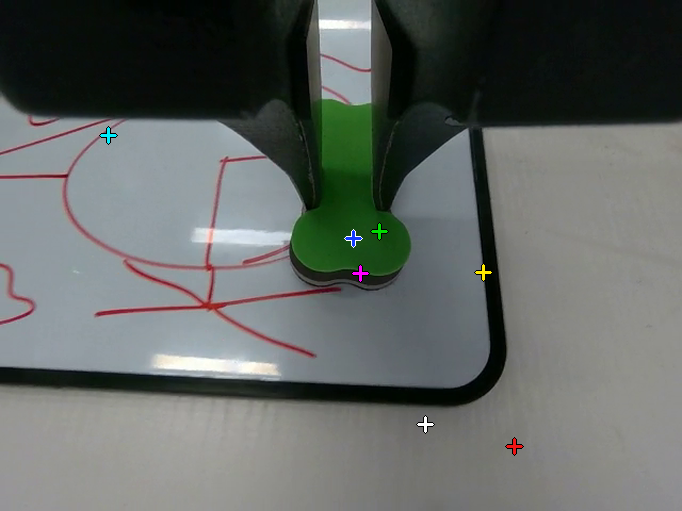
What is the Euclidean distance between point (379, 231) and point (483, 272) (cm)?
4.5
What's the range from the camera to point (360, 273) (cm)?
13.7
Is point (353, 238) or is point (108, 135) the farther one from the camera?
point (108, 135)
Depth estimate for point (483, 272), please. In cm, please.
15.4
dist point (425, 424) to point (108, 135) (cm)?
17.6
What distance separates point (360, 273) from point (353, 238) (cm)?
1.1
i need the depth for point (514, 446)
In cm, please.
13.1
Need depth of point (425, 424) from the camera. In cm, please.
13.5
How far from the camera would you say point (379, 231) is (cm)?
13.9
